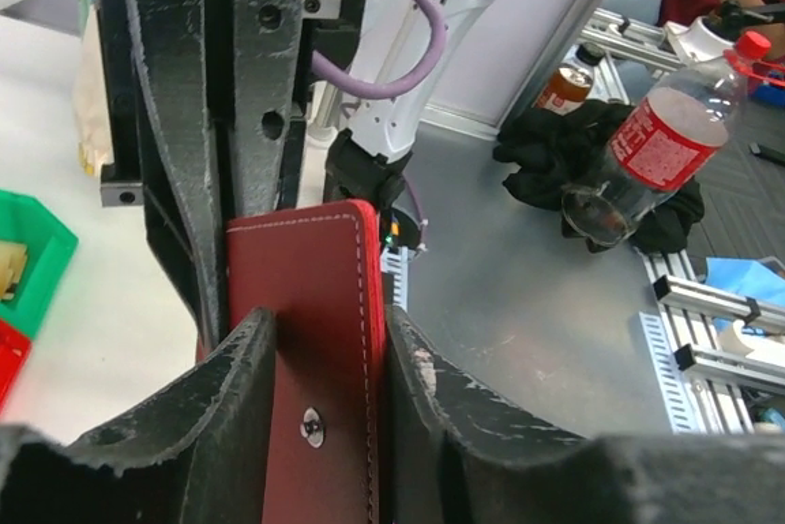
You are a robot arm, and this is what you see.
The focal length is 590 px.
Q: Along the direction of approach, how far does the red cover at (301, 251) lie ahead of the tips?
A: It's 0.012 meters.
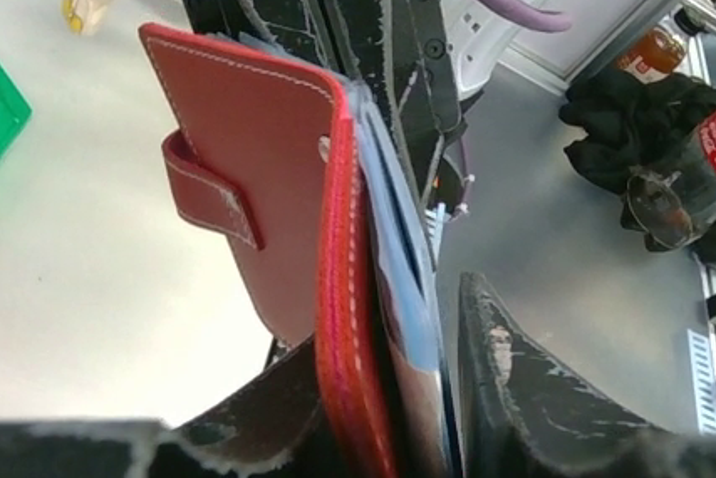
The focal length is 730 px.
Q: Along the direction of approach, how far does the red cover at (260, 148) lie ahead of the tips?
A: It's 0.018 meters.
